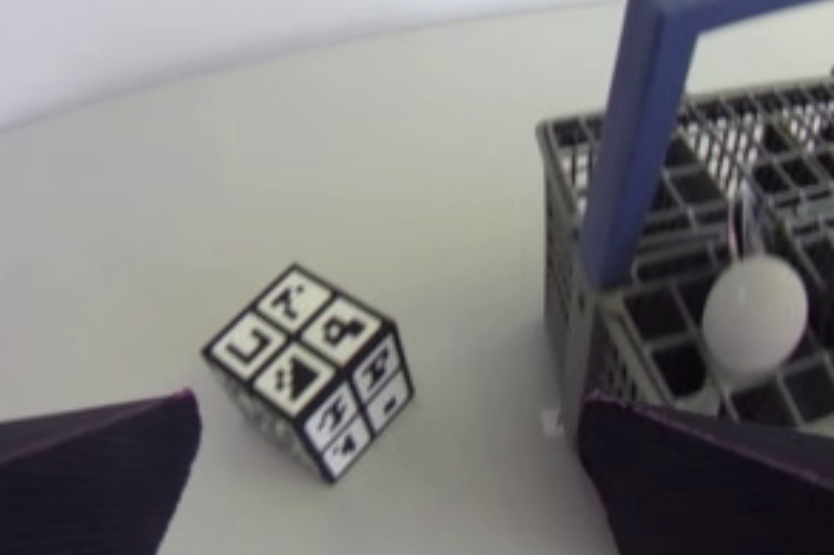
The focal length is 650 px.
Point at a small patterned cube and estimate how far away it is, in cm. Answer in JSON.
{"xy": [308, 360], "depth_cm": 25.1}
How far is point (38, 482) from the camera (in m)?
0.065
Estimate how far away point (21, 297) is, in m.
0.390
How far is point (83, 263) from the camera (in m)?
0.403
